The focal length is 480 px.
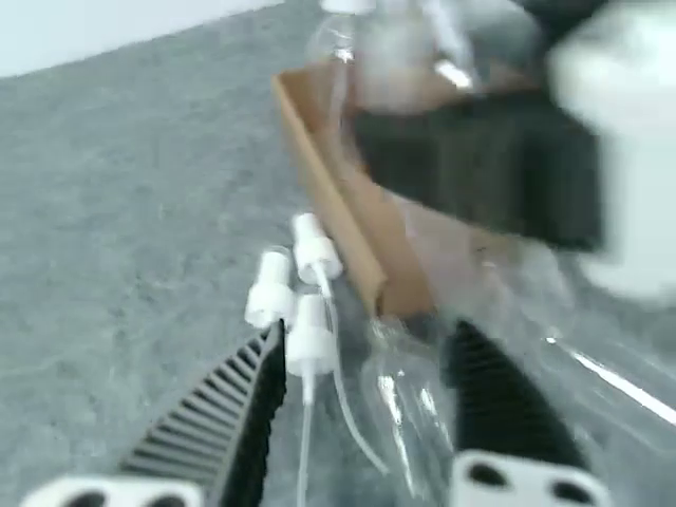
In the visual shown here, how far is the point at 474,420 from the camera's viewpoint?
0.087 metres

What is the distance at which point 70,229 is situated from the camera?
0.893 ft

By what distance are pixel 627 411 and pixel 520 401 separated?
0.144 m

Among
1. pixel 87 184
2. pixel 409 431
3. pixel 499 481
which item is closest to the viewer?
pixel 499 481

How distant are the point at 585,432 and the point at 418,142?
16.2 cm

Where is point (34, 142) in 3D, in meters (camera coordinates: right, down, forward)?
(-0.197, -0.075, 0.311)

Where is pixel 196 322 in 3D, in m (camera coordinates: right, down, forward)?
(-0.070, 0.032, 0.237)

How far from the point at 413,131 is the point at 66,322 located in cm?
21.8

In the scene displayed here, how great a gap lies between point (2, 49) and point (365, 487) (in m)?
0.405

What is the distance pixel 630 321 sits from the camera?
218mm

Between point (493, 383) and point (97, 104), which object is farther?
point (97, 104)

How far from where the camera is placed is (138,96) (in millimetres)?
324

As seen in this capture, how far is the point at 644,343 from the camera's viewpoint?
0.213 metres

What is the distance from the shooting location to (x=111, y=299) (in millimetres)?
248

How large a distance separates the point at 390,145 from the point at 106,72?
12.29 inches

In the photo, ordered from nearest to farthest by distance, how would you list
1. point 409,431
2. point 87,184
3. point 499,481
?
point 499,481
point 409,431
point 87,184

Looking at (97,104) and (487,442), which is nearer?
(487,442)

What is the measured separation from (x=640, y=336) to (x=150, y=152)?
283 millimetres

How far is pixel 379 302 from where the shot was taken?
20.8 centimetres

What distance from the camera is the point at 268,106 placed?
0.305 meters

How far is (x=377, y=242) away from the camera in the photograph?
0.253m

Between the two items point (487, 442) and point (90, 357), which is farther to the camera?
point (90, 357)

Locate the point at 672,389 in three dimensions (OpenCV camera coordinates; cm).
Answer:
(14.3, 5.6, 20.3)
